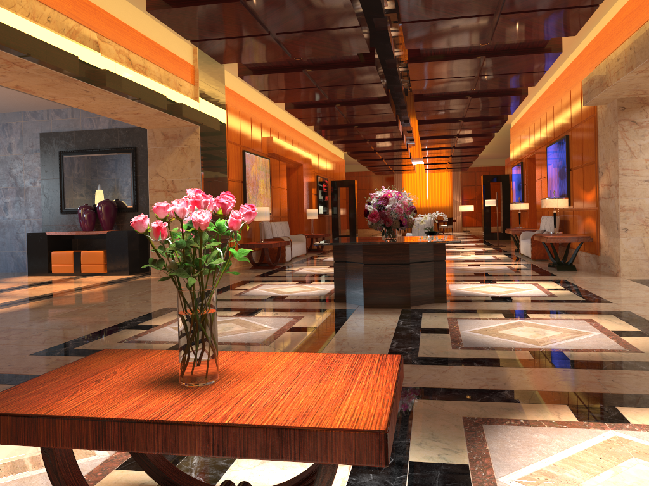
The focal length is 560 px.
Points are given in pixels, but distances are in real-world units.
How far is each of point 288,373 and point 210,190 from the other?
9055mm

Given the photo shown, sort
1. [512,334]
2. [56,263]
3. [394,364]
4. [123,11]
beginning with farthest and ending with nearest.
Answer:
[56,263]
[123,11]
[512,334]
[394,364]

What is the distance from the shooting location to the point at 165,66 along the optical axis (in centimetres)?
906

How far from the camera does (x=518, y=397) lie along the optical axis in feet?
10.3

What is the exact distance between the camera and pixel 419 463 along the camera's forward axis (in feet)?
7.63

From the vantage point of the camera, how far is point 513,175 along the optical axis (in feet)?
61.6

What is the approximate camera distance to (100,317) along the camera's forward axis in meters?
6.11

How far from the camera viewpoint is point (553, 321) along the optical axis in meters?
5.28

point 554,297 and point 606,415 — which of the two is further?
point 554,297

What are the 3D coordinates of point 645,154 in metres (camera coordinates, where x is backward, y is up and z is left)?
(-8.50, 1.00, -4.86)

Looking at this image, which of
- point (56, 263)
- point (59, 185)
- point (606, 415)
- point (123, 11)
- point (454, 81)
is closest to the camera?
point (606, 415)

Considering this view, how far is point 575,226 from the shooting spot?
11017 millimetres

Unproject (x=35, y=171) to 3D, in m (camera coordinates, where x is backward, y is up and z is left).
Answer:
(-12.02, 1.06, 6.18)

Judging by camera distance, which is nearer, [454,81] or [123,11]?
[123,11]

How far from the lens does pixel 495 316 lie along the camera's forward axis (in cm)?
561

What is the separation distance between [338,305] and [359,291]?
0.99ft

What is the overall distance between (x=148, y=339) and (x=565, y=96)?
1006 centimetres

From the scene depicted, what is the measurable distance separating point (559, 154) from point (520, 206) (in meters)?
2.24

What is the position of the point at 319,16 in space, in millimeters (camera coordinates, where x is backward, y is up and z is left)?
(-6292, 2287, 53)

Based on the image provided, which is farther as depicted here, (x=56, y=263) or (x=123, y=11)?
(x=56, y=263)

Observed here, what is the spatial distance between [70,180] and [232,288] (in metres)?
5.55

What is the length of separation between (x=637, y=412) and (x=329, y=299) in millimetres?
4477

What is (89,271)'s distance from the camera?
1091cm
